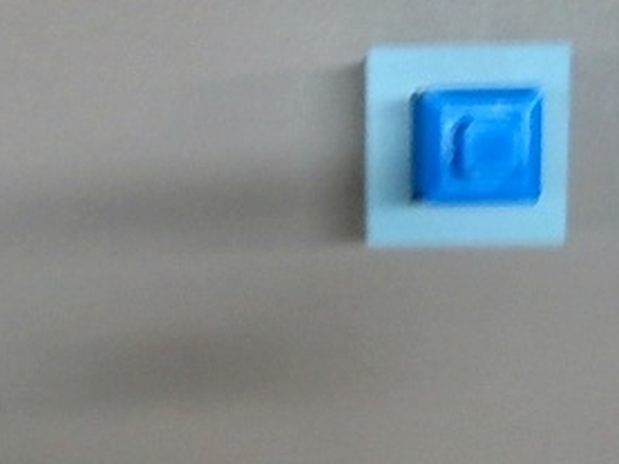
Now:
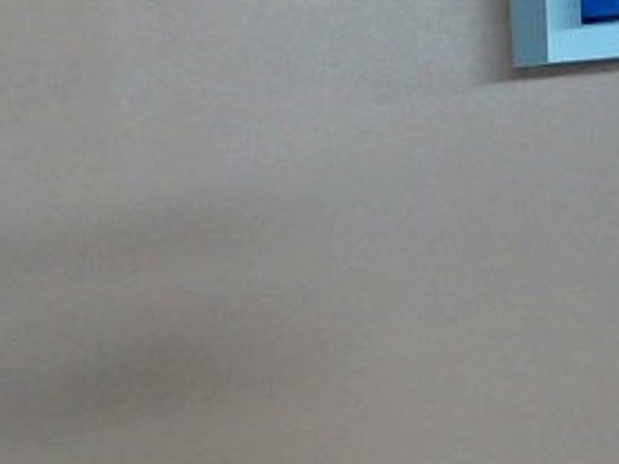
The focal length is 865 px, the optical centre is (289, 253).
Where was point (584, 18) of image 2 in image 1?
[414, 194]
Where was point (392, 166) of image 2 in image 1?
[209, 329]
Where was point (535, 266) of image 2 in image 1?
[374, 462]
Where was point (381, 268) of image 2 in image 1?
[189, 447]
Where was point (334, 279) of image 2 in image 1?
[134, 455]
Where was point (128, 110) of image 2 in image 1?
out of view
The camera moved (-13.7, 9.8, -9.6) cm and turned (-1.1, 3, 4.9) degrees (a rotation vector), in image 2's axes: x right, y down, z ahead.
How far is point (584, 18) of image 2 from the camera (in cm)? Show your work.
Same point in image 1: (414, 194)
Lens distortion: small
Without the rotation = (414, 194) rotated by (1.1, -3, -4.9) degrees = (362, 169)
Parallax in x = 362 − 584 = -222 px
Pixels from centre = 362 − 289 = 73 px
Depth = (focal length × move right − pixels from centre × move ahead) ÷ parallax = (865 × (-13.7) − 73 × (-9.6)) ÷ (-222) = (-11850.5 − (-700.8)) ÷ (-222) = -11149.7 ÷ (-222) = 50.2 cm
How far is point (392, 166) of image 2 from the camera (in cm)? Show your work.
Same point in image 1: (209, 329)
Lens distortion: small
Without the rotation = (209, 329) rotated by (1.1, -3, -4.9) degrees = (169, 321)
Parallax in x = 169 − 392 = -223 px
Pixels from centre = 169 − 289 = -120 px
Depth = (focal length × move right − pixels from centre × move ahead) ÷ parallax = (865 × (-13.7) − (-120) × (-9.6)) ÷ (-223) = (-11850.5 − 1152) ÷ (-223) = -13002.5 ÷ (-223) = 58.3 cm
